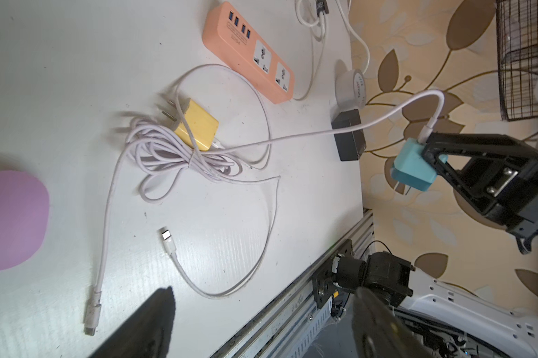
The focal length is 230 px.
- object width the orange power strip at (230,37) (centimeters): 5.8
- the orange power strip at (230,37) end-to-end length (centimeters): 15.8
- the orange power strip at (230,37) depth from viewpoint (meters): 0.285
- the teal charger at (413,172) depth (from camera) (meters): 0.272
